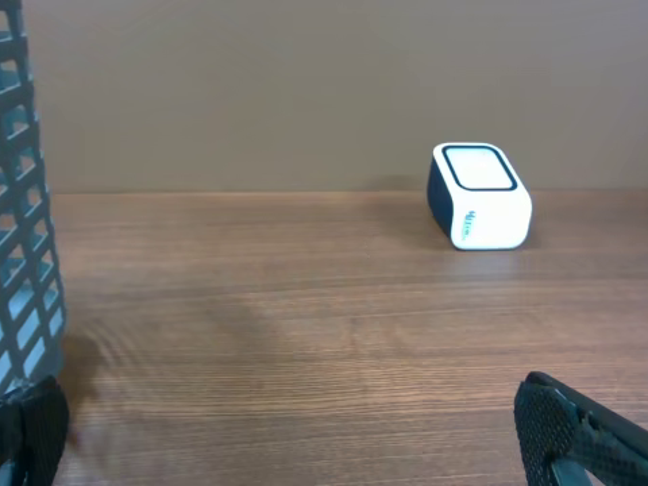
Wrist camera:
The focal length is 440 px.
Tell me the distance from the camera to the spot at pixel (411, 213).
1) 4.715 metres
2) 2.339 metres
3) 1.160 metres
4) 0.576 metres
4)
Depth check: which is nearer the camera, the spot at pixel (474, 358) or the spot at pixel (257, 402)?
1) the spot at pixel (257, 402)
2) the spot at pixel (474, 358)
1)
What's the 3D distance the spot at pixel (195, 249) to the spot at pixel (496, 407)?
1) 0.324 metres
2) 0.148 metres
1)
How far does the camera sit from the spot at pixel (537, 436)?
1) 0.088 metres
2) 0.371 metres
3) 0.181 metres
1)
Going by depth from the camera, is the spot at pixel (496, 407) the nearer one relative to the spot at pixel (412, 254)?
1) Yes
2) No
1)
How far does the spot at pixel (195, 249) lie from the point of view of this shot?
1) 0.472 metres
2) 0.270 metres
1)
